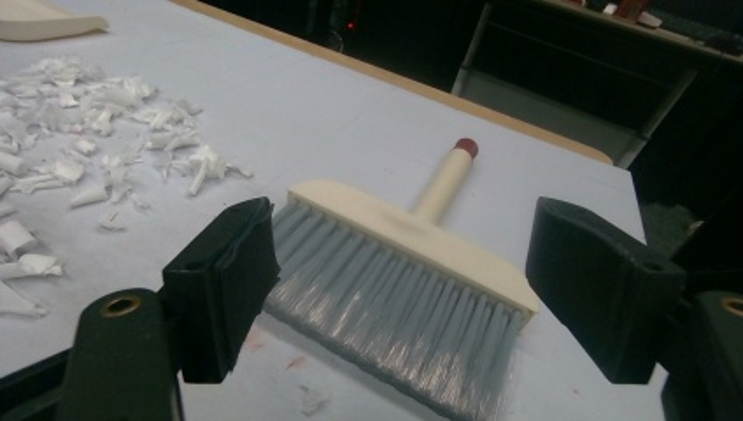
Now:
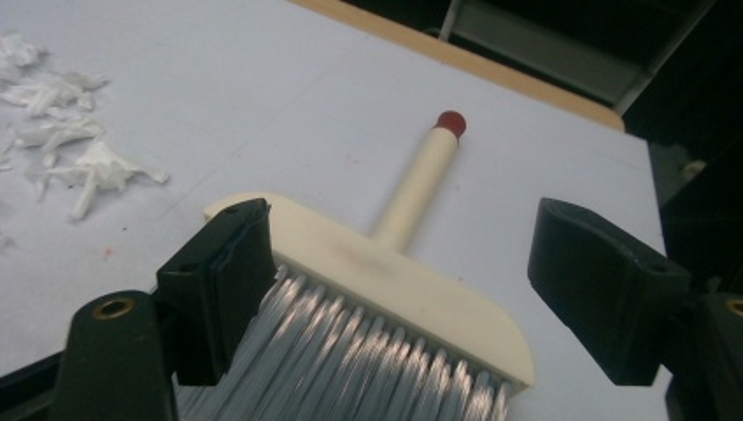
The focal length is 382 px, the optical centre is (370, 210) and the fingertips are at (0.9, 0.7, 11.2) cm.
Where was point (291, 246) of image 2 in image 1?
[352, 215]
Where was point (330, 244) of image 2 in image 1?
[381, 215]
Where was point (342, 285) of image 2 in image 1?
[392, 239]
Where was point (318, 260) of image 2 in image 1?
[373, 224]
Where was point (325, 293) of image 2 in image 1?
[378, 247]
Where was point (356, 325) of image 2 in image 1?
[402, 269]
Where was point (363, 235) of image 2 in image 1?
[405, 211]
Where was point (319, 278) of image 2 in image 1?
[375, 235]
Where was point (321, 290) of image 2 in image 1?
[375, 244]
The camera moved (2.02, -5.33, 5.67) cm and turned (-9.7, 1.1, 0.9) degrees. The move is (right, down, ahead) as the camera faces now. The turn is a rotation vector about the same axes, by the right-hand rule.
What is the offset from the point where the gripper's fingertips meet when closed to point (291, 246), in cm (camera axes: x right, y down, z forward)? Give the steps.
Match in image 1: (352, 215)
Lens distortion: small
With the camera's turn undone = (352, 215) rotated by (9.7, -1.1, -0.9) degrees = (344, 150)
Parallax in y = 150 − 246 = -96 px
Pixels from centre = 150 − 210 = -60 px
Depth = (focal length × move down − pixels from centre × move ahead) / parallax = (382 × (-5.33) − (-60) × 5.67) / (-96) = (-2036.06 − (-340.2)) / (-96) = -1695.86 / (-96) = 17.7 cm
Right of the camera = (x − centre x) × depth / focal length = (291 − 370) × 17.7 / 382 = -3.7 cm
Down from the camera = (y − centre y) × depth / focal length = (246 − 210) × 17.7 / 382 = 1.7 cm
From the fingertips = (right, down, depth) − fingertips = (-3.7, 1.7, 17.7) − (0.9, 0.7, 11.2) = (-4.6, 1.0, 6.5) cm
Is that point where the fingertips would close? no
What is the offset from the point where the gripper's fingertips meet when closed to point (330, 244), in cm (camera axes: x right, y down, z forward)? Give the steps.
Match in image 1: (381, 215)
Lens distortion: small
With the camera's turn undone = (381, 215) rotated by (9.7, -1.1, -0.9) degrees = (373, 150)
Parallax in y = 150 − 244 = -94 px
Pixels from centre = 150 − 210 = -60 px
Depth = (focal length × move down − pixels from centre × move ahead) / parallax = (382 × (-5.33) − (-60) × 5.67) / (-94) = (-2036.06 − (-340.2)) / (-94) = -1695.86 / (-94) = 18.0 cm
Right of the camera = (x − centre x) × depth / focal length = (330 − 370) × 18.0 / 382 = -1.9 cm
Down from the camera = (y − centre y) × depth / focal length = (244 − 210) × 18.0 / 382 = 1.6 cm
From the fingertips = (right, down, depth) − fingertips = (-1.9, 1.6, 18.0) − (0.9, 0.7, 11.2) = (-2.8, 0.9, 6.8) cm
Is that point where the fingertips would close? no
